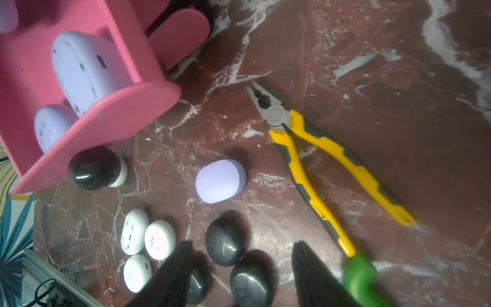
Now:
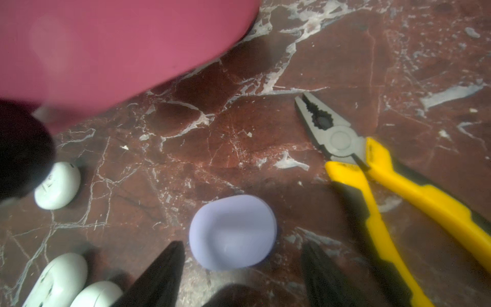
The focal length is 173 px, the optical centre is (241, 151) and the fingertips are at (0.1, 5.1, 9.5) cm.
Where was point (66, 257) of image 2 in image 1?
[134, 211]
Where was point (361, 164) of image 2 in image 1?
[287, 129]
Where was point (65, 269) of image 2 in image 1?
[136, 216]
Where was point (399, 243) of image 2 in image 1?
[315, 172]
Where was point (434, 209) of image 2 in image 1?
[325, 151]
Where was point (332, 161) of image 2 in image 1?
[271, 129]
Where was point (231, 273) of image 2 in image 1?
[225, 204]
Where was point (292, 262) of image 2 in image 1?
[257, 193]
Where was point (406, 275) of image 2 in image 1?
[309, 189]
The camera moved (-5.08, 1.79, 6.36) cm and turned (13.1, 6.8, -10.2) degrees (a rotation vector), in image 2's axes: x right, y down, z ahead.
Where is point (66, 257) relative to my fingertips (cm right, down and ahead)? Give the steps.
In image 1: (134, 211)
Lens distortion: small
Without the rotation = (134, 211) rotated by (-13.1, -6.8, 10.2) degrees = (74, 241)
Disparity in y = 241 - 257 = -16 px
Pixels from centre = 241 - 151 = 90 px
Depth = (focal length * move down - pixels from centre * move ahead) / disparity = (173 * 1.79 - 90 * 6.36) / (-16) = (309.67 - 572.4) / (-16) = -262.73 / (-16) = 16.4 cm
Right of the camera ≈ -16.6 cm
Down from the camera ≈ 9.4 cm
Offset = (right, down, depth) - fingertips = (-16.6, 9.4, 16.4) - (0.1, 5.1, 9.5) = (-16.7, 4.3, 6.9) cm
Is that point where the fingertips would close? no
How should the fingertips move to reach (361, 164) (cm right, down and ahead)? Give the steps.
In image 1: (287, 129)
Lens distortion: small
Without the rotation = (287, 129) rotated by (-13.1, -6.8, 10.2) degrees = (265, 175)
Disparity in x = 265 - 361 = -96 px
Pixels from centre = 265 - 241 = 24 px
Depth = (focal length * move right - pixels from centre * move ahead) / disparity = (173 * (-5.08) - 24 * 6.36) / (-96) = (-878.84 - 152.64) / (-96) = -1031.48 / (-96) = 10.7 cm
Right of the camera = (x - centre x) * depth / focal length = (361 - 241) * 10.7 / 173 = 7.4 cm
Down from the camera = (y - centre y) * depth / focal length = (164 - 151) * 10.7 / 173 = 0.8 cm
Offset = (right, down, depth) - fingertips = (7.4, 0.8, 10.7) - (0.1, 5.1, 9.5) = (7.3, -4.3, 1.2) cm
Is that point where the fingertips would close? no
